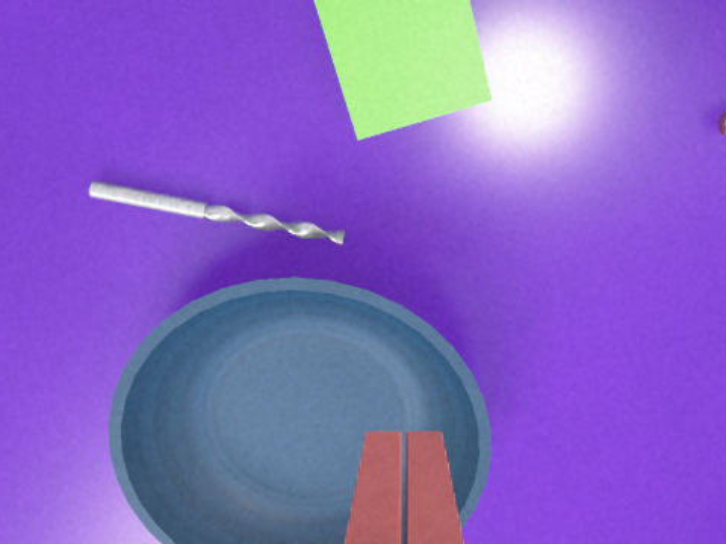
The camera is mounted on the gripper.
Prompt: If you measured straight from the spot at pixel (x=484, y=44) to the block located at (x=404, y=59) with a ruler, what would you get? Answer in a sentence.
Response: I'd say 4.0 cm.

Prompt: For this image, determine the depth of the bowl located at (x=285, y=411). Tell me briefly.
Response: Looks like 17.3 cm.

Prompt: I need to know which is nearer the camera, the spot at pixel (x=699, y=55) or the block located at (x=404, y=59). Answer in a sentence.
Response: The block located at (x=404, y=59) is nearer.

